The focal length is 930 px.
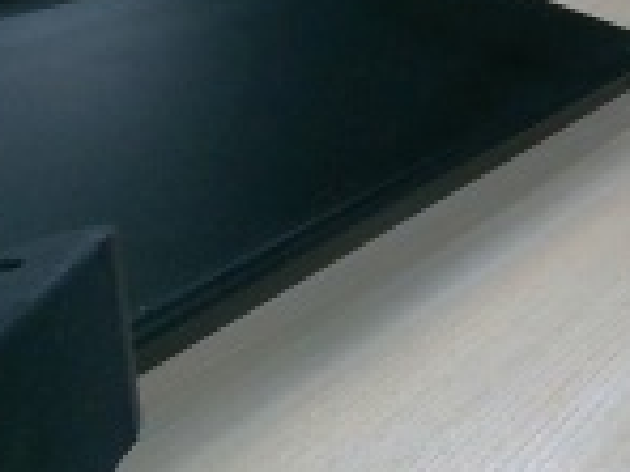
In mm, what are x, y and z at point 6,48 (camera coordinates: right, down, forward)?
(-82, -51, 268)

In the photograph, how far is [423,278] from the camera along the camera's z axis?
19.4 cm

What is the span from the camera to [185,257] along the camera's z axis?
19.1 cm

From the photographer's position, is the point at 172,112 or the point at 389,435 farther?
the point at 172,112

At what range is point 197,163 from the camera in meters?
0.22

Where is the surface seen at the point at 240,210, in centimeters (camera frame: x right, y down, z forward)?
(-1.5, -0.6, 20.5)

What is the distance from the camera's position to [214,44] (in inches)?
10.80

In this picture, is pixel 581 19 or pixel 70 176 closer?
pixel 70 176

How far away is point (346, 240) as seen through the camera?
195 mm

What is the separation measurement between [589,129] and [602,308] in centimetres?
8.0

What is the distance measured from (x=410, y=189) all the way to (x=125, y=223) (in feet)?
0.20

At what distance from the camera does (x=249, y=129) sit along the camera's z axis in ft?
0.77

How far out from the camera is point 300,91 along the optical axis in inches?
9.86

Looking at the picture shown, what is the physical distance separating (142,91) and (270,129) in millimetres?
37

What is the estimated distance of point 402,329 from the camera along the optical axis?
180 mm

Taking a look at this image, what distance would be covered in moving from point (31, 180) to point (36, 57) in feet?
0.20

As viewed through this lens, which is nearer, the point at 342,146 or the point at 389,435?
the point at 389,435

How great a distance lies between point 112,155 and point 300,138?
1.68 inches

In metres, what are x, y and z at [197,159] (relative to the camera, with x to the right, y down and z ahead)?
(-0.026, -0.018, 0.221)

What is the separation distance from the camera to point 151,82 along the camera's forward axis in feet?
0.83

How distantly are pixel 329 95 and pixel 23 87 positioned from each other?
0.08m
